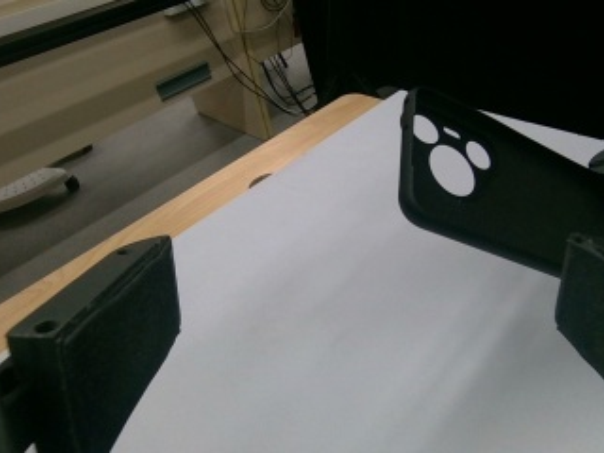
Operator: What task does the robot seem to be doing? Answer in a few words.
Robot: Handling a phone case
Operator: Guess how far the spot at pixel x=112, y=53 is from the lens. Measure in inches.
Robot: About 49.8 inches
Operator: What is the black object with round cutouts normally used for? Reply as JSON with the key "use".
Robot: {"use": "protecting a phone"}
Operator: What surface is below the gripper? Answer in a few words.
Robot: A white-covered wooden table
